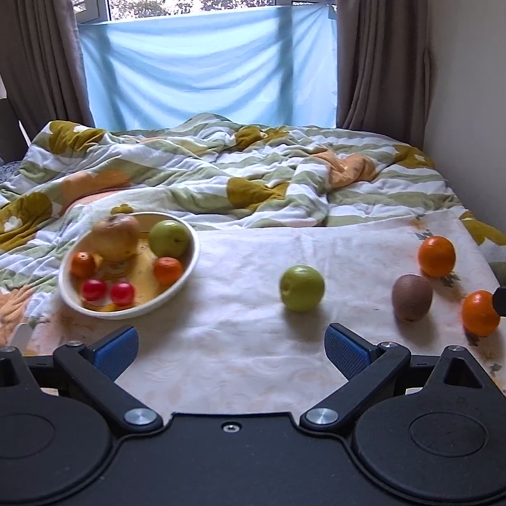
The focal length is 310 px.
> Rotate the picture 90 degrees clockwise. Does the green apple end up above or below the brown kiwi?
above
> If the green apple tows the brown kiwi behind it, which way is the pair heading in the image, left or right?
left
